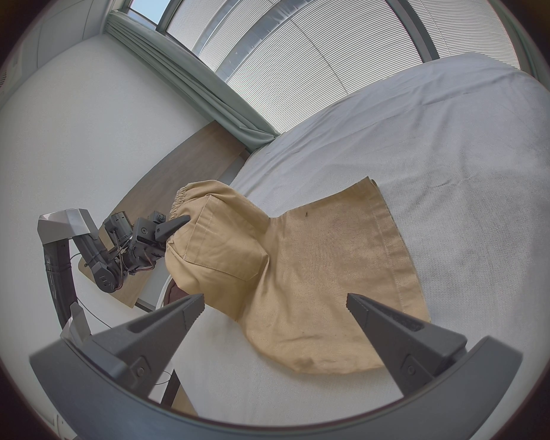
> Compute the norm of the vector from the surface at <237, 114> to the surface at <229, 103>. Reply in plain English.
The distance is about 106 mm.
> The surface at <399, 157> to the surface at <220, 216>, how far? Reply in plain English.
Just about 341 mm.
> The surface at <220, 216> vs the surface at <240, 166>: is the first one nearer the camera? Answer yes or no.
yes
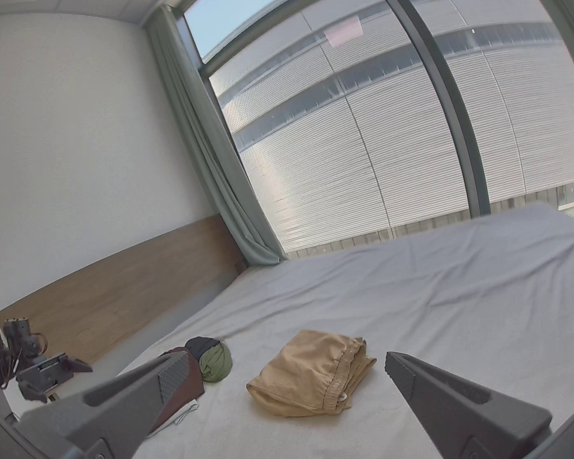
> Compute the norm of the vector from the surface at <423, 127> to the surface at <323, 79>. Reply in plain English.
The distance is about 660 mm.
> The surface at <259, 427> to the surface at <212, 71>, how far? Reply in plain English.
Just about 2082 mm.
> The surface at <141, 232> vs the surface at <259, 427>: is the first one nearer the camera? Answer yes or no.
no
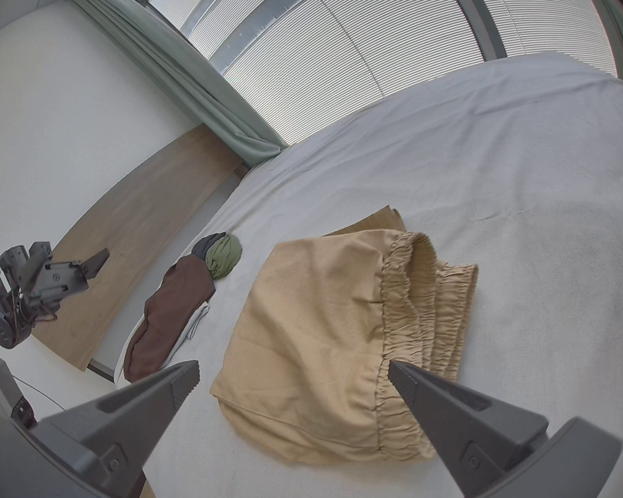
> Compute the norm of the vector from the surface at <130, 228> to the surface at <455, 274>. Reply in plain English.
The distance is about 1111 mm.
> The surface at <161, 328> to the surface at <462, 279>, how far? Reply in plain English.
Just about 548 mm.
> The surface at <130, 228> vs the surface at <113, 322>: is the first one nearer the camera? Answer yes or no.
no
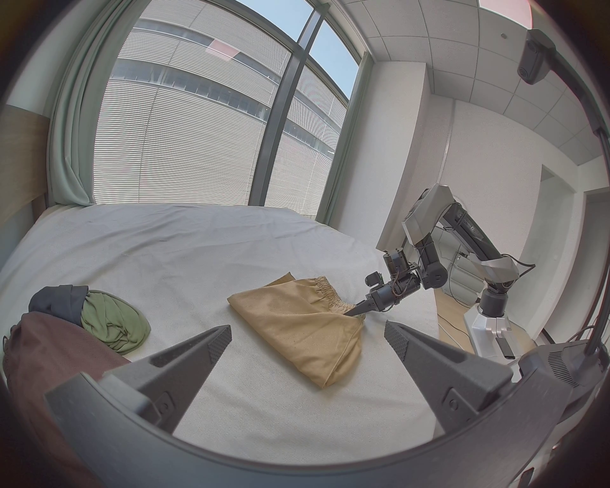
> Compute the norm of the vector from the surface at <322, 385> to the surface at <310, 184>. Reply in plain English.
The distance is about 1989 mm.
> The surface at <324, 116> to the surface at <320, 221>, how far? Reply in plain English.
Just about 1336 mm.
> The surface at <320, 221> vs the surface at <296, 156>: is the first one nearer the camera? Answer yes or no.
no
